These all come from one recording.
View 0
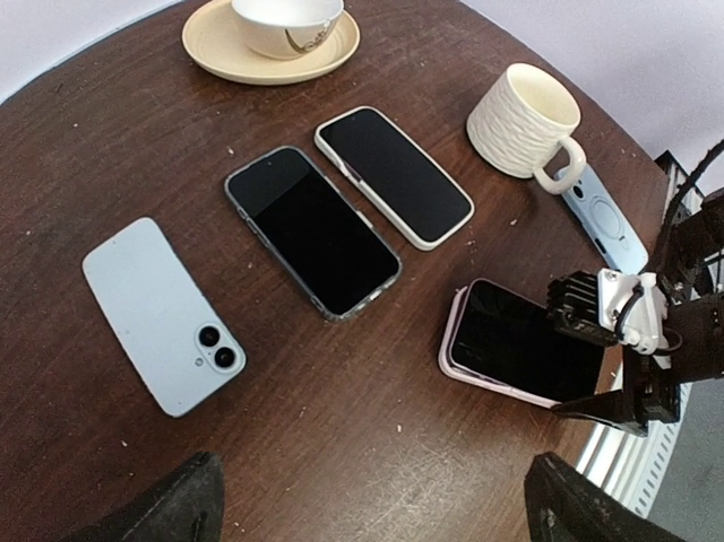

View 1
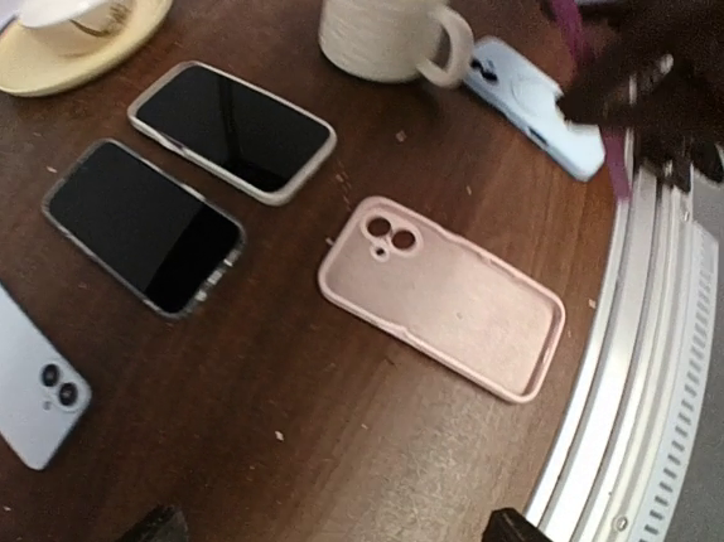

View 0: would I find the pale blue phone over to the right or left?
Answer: left
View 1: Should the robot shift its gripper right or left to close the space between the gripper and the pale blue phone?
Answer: right
